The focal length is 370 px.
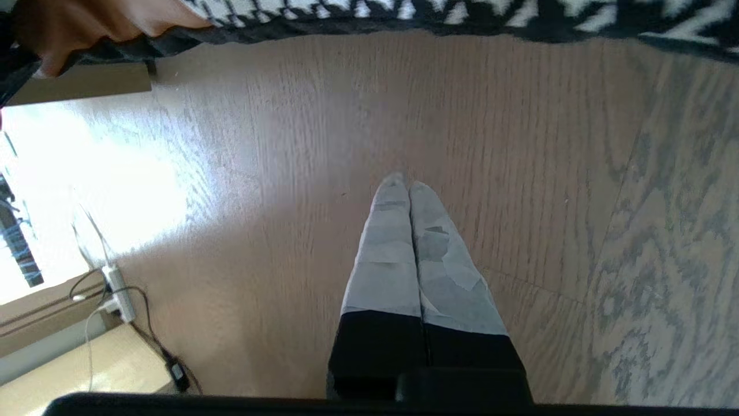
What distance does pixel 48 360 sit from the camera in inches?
48.52

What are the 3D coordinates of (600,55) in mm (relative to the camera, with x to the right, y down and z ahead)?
(155, -104, 248)

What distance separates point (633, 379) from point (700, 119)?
22.6 cm

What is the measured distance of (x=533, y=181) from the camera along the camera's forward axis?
12.00 inches

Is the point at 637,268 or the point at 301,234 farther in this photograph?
the point at 301,234

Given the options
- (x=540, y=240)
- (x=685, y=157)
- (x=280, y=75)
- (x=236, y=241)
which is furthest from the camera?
(x=236, y=241)

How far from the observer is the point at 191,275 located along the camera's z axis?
825 millimetres

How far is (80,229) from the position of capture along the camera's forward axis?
1.29 meters

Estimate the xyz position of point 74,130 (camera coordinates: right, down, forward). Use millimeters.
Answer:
(-717, -195, 893)

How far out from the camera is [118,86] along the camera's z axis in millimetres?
553

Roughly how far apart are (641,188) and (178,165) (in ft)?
2.13

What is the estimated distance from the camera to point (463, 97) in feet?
1.02

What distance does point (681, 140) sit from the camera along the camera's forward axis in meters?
0.24

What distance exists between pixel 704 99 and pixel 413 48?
0.675ft

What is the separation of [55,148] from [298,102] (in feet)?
3.41

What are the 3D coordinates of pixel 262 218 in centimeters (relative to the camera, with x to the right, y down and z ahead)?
(-16.2, 1.1, 55.6)

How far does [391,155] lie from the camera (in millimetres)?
375

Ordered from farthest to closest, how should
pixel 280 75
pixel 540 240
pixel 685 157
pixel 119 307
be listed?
1. pixel 119 307
2. pixel 280 75
3. pixel 540 240
4. pixel 685 157

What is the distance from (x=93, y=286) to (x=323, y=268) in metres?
1.21

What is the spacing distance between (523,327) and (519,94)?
0.751ft

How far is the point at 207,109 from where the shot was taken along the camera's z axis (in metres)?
0.52

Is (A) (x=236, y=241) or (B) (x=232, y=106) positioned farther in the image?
(A) (x=236, y=241)

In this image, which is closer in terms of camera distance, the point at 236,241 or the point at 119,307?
the point at 236,241
